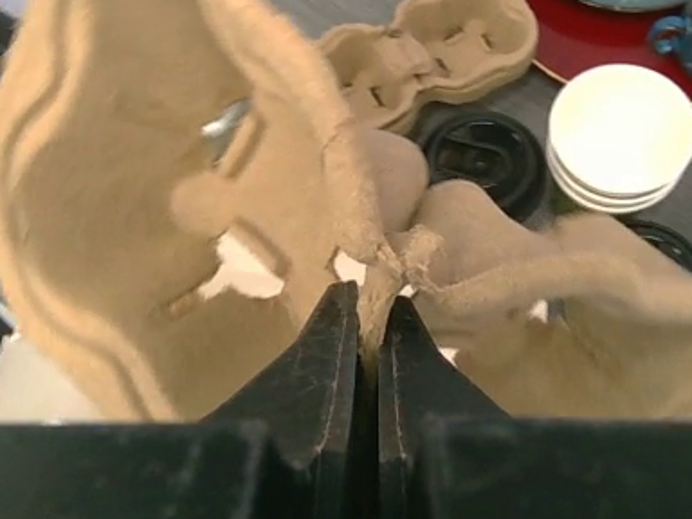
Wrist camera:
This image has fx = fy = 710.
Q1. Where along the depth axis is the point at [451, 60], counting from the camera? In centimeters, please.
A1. 59.5

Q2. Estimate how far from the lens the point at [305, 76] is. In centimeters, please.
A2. 12.0

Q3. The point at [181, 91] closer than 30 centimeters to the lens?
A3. yes

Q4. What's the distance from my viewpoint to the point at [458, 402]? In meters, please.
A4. 0.088

